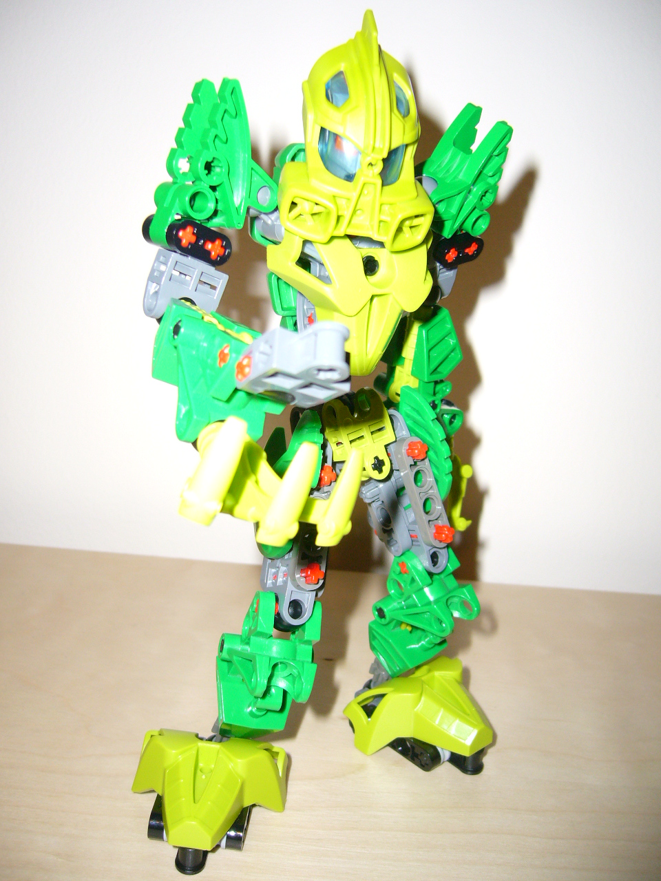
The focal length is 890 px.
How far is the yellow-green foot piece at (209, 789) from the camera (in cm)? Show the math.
Opposite edges: (131, 789), (287, 789)
Real size ≈ 4.0 cm
Size in pixels = 287 - 131 = 156 px
Depth = focal length × real size / size in pixels = 890 × 4.0 / 156 = 22.8 cm
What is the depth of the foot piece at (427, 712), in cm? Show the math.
Opposite edges: (357, 748), (470, 696)
Real size ≈ 3.8 cm
Size in pixels = √((470 - 357)² + (748 - 696)²) = 124 px
Depth = focal length × real size / size in pixels = 890 × 3.8 / 124 = 27.3 cm
